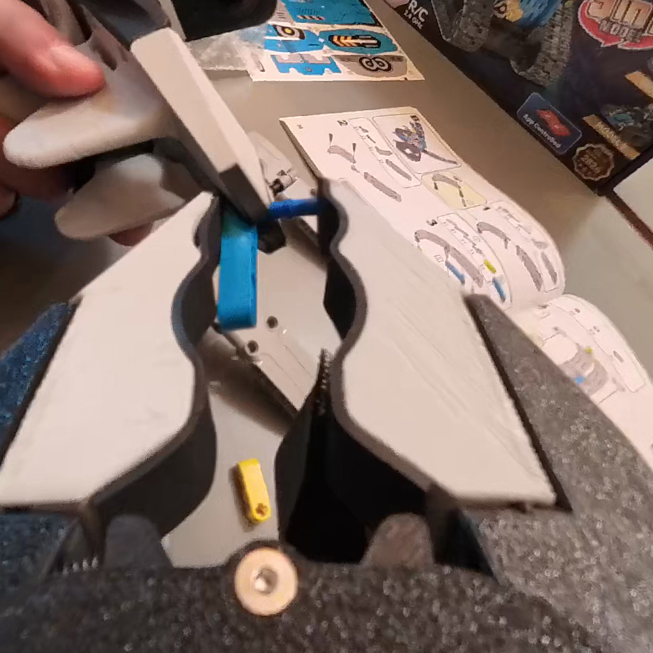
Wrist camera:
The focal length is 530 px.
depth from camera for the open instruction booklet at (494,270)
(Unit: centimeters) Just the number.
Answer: 32.2
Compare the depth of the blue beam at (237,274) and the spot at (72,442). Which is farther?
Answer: blue beam at (237,274)
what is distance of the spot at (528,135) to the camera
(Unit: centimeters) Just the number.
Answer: 45.6
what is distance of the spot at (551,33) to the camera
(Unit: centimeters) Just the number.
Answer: 40.1
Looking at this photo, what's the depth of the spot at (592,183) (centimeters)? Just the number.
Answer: 44.7
